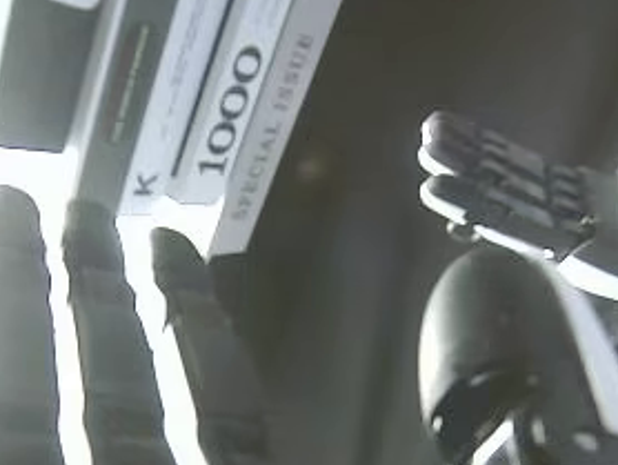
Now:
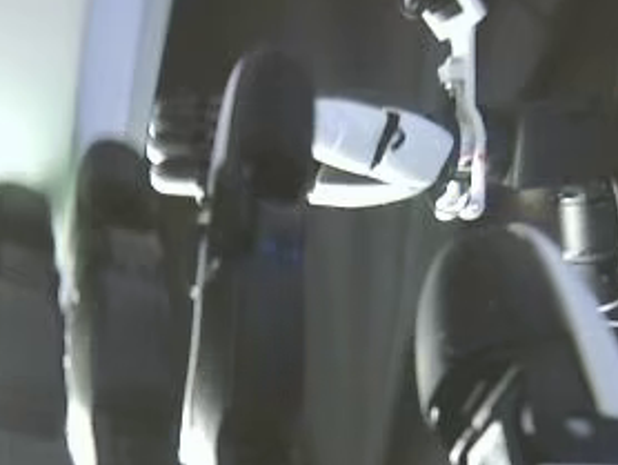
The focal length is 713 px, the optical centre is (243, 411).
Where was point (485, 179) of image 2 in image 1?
out of view
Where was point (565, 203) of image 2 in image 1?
out of view
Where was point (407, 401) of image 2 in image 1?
out of view
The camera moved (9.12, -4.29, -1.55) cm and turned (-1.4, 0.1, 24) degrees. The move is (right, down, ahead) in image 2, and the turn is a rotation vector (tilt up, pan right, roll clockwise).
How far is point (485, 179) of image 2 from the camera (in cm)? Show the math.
Same point in image 1: out of view, so can't triangulate
Estimated depth: about 47.4 cm
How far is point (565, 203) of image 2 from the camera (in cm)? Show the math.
Same point in image 1: out of view, so can't triangulate
Estimated depth: about 50.3 cm
